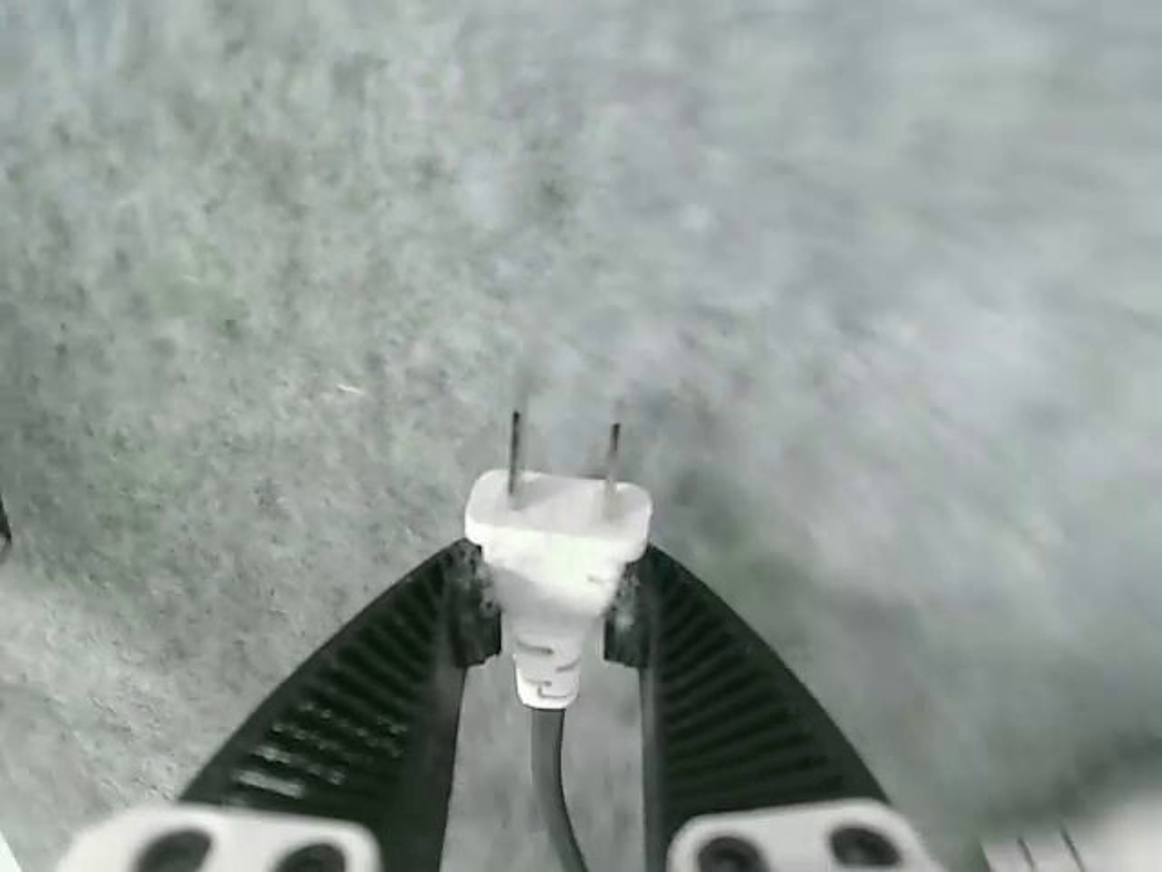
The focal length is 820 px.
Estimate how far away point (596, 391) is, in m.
0.138
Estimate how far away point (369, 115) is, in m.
0.128
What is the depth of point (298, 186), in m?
0.136
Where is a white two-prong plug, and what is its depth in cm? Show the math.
Pixel: (558, 536)
Endpoints: (465, 514), (616, 586)
Apparent size = √((616 - 465)² + (586 - 514)²) = 167 px
Physical size ≈ 2.5 cm
Distance = focal length · physical size / apparent size = 820 · 2.5 / 167 = 12.3 cm
